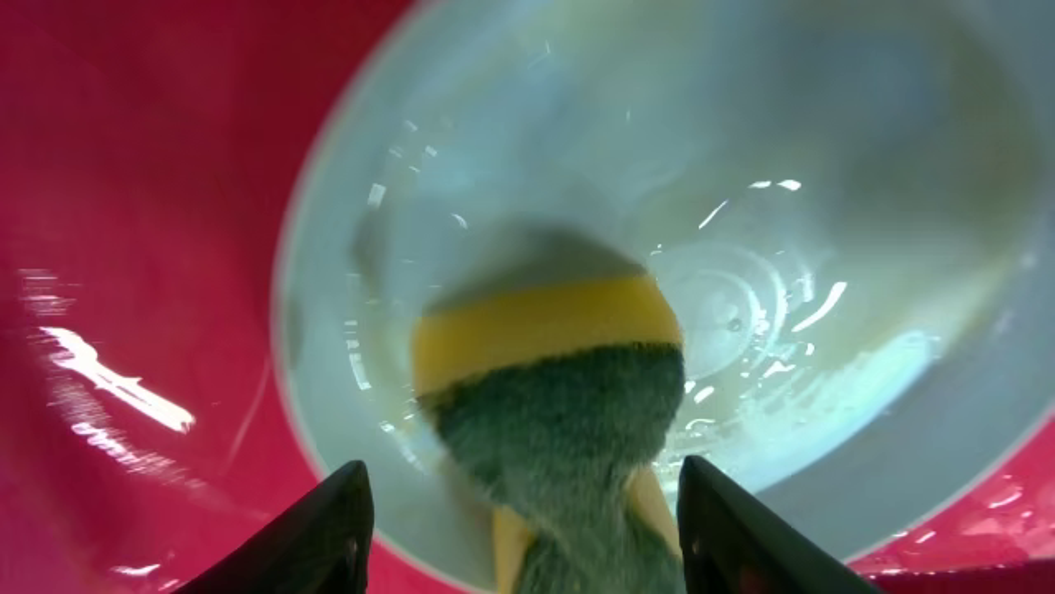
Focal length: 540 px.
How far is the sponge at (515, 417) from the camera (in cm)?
11.2
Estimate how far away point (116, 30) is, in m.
0.094
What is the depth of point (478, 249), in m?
0.119
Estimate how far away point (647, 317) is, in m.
0.110
